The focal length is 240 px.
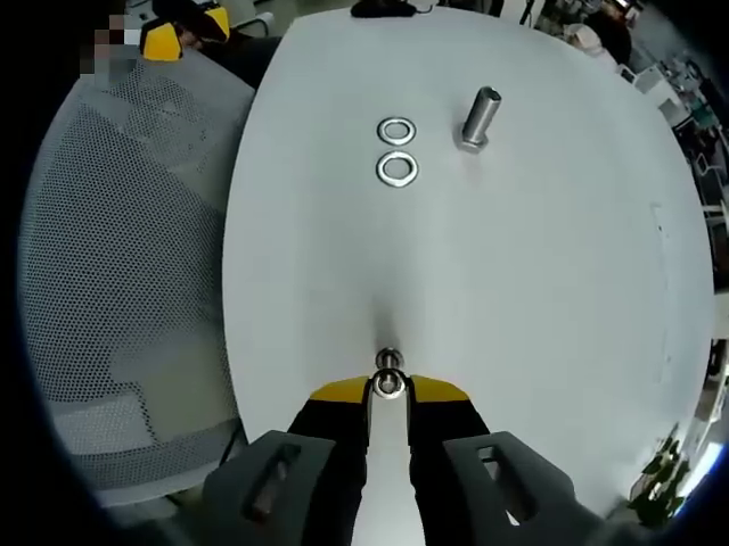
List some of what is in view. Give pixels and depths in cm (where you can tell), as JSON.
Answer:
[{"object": "silver-grey stud", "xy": [480, 118], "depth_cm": 15.5}, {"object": "grey mesh-dotted chair", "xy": [125, 250]}]

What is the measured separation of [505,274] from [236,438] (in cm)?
32.1

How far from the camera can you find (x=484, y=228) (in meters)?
0.188

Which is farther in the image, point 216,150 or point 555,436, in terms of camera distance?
point 216,150

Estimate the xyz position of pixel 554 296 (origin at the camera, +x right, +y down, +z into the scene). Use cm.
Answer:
(15.8, 2.3, 17.9)

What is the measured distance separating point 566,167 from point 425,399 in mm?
279

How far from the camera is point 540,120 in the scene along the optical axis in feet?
0.666

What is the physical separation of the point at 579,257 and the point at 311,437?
261 millimetres

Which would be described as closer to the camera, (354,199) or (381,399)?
(381,399)

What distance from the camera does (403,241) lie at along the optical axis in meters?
0.188

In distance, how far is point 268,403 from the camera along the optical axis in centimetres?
17.6

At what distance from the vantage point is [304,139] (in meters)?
0.205

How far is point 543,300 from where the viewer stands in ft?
0.588

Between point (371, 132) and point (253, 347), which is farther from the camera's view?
point (371, 132)

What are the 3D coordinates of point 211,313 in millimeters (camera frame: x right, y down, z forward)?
(-170, 42, 194)

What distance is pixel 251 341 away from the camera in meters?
0.183

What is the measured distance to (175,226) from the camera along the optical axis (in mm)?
163

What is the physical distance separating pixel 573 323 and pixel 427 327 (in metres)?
0.151
